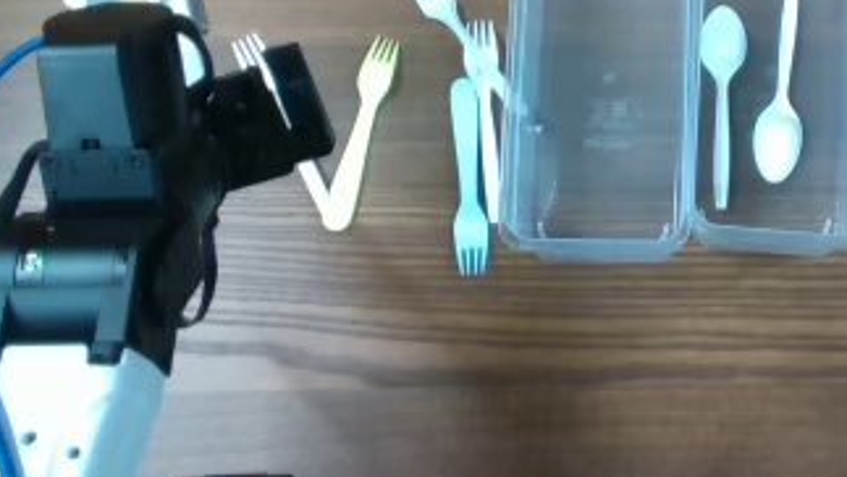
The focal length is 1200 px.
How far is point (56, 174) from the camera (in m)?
0.54
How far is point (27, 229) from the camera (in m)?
0.50
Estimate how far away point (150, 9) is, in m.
0.56
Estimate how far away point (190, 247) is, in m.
0.54
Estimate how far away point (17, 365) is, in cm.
47.2
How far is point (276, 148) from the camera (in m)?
0.67
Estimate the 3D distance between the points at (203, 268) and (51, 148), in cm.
8.5
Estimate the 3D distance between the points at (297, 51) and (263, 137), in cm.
5.3
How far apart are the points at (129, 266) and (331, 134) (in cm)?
20.8
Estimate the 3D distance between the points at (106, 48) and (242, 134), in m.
0.15
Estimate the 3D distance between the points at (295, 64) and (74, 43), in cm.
17.0
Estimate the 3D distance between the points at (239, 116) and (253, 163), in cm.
2.8
